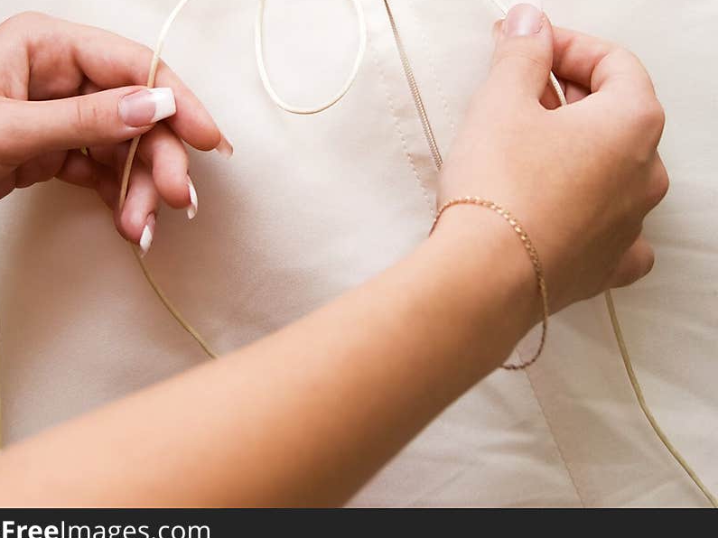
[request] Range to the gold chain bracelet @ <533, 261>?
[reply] about 22.2in
